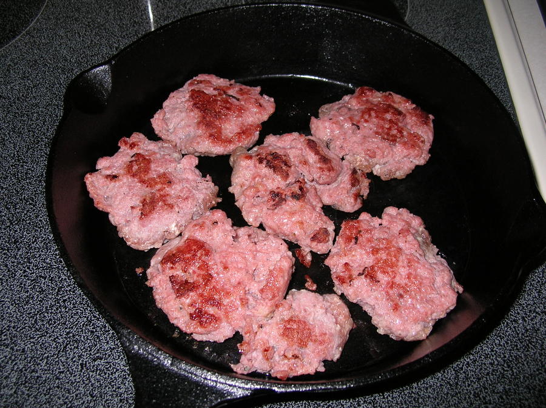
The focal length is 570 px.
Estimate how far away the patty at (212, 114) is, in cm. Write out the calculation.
Endpoints: (154, 115), (272, 114)
Physical size ≈ 9.1 cm
Size in the image = √((272 - 154)² + (115 - 114)²) = 118 px
Depth = focal length × physical size / size in the image = 570 × 9.1 / 118 = 44.0 cm
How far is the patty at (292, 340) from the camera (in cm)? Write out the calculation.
Endpoints: (243, 334), (349, 334)
Physical size ≈ 6.3 cm
Size in the image = 349 - 243 = 106 px
Depth = focal length × physical size / size in the image = 570 × 6.3 / 106 = 33.9 cm
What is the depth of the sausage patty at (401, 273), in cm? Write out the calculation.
Endpoints: (343, 221), (443, 317)
Physical size ≈ 8.8 cm
Size in the image = √((443 - 343)² + (317 - 221)²) = 139 px
Depth = focal length × physical size / size in the image = 570 × 8.8 / 139 = 36.1 cm
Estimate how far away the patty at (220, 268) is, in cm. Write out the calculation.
Endpoints: (171, 323), (275, 236)
Physical size ≈ 8.6 cm
Size in the image = √((275 - 171)² + (323 - 236)²) = 136 px
Depth = focal length × physical size / size in the image = 570 × 8.6 / 136 = 36.0 cm
